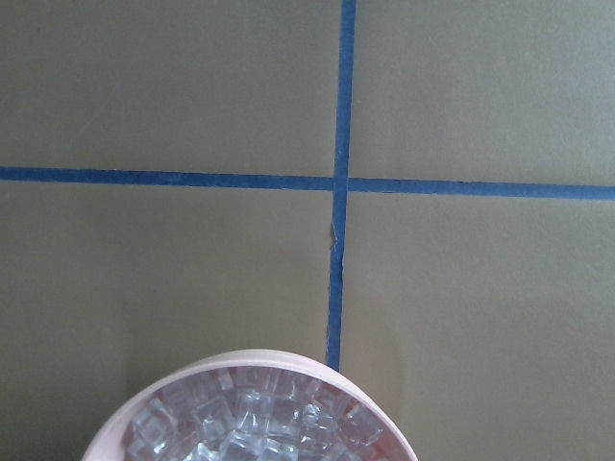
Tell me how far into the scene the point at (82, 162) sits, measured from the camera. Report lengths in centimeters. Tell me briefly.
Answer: The camera is 32.2 cm from the point at (82, 162).
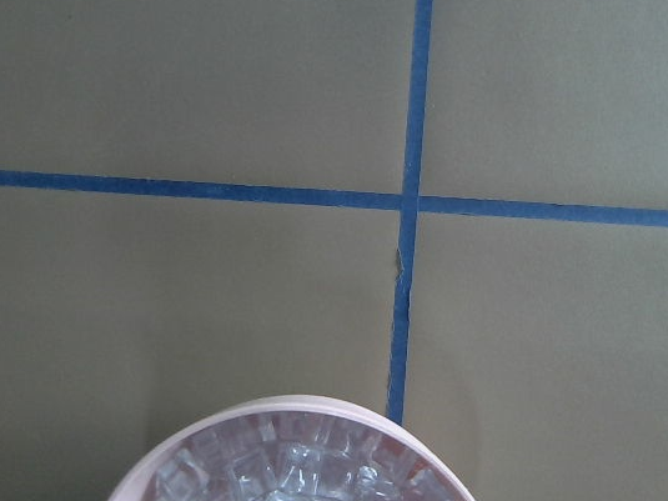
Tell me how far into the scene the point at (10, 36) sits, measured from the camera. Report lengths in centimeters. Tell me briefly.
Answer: The camera is 35.9 cm from the point at (10, 36).
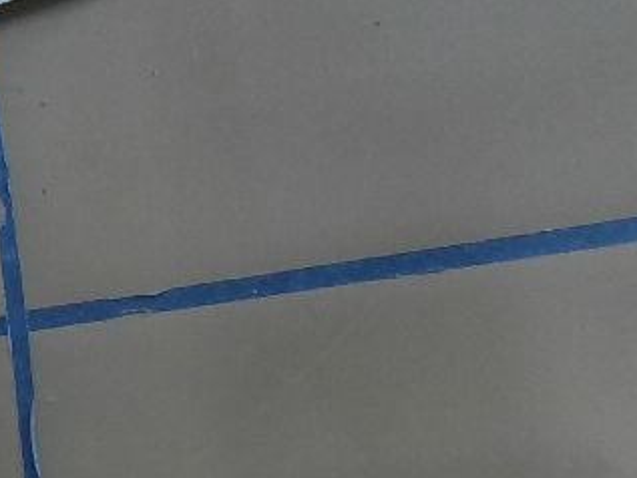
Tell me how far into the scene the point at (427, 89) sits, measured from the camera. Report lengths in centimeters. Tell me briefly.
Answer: The camera is 38.8 cm from the point at (427, 89).
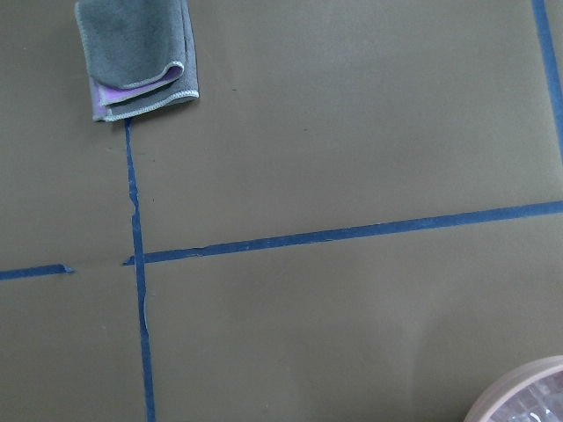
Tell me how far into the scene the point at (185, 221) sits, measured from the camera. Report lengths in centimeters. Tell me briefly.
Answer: The camera is 40.6 cm from the point at (185, 221).
